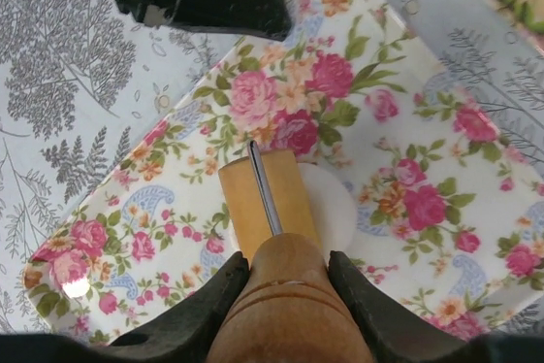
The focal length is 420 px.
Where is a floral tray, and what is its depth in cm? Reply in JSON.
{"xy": [459, 165], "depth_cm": 23.4}
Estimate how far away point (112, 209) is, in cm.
28.0
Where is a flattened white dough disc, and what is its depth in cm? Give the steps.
Pixel: (336, 214)
Edges: (321, 168), (345, 250)
Apparent size = √((345 - 321)² + (250 - 168)²) = 85 px
Physical size ≈ 5.0 cm
Depth = focal length × physical size / apparent size = 420 × 5.0 / 85 = 24.7 cm
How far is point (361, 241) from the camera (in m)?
0.25
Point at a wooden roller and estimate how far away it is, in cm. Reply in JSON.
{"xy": [268, 197], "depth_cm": 19.1}
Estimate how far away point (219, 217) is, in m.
0.27
